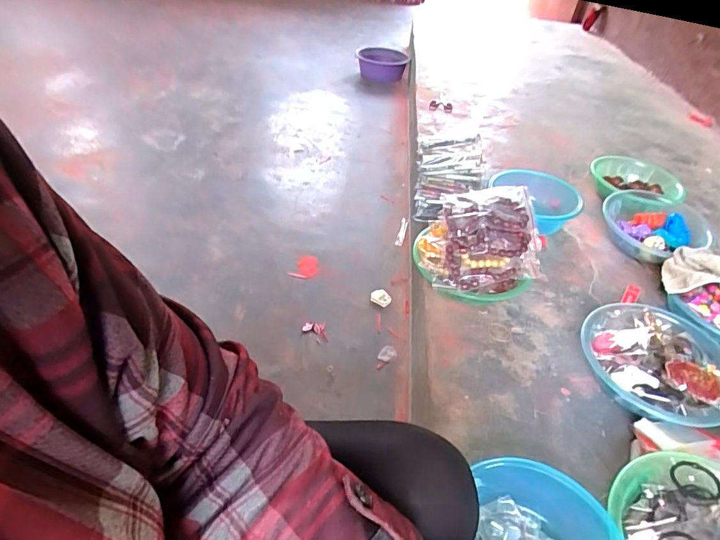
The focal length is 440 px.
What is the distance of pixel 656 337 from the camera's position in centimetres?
71.0

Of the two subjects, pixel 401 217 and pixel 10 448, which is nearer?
pixel 10 448

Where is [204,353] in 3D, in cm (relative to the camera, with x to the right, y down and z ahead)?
(-10.3, 5.5, 29.8)

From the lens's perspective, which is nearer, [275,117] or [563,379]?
[563,379]

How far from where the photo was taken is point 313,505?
0.287 m

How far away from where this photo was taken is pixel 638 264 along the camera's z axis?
965 millimetres

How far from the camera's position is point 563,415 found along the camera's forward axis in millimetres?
695

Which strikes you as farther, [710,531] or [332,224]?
[332,224]

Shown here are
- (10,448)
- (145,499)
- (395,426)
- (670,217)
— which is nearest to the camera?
(10,448)

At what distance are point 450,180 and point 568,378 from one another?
0.555 meters

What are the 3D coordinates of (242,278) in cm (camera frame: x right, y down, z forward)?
(-30.7, 2.1, 117.5)

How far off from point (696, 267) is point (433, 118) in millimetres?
910

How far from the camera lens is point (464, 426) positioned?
678 millimetres

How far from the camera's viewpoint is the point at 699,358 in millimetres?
700

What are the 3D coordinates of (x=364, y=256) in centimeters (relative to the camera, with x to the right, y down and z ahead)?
(1.5, -3.7, 124.6)

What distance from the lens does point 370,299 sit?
1117 millimetres

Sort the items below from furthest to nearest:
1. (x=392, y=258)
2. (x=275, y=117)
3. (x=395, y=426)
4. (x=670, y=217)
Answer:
(x=275, y=117) → (x=392, y=258) → (x=670, y=217) → (x=395, y=426)

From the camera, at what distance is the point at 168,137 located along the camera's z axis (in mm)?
1806

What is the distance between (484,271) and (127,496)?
66.1 centimetres

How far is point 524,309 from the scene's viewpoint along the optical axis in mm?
866

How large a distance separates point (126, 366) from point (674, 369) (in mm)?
732

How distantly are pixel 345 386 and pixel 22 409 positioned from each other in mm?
800

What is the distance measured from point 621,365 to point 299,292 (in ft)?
2.412
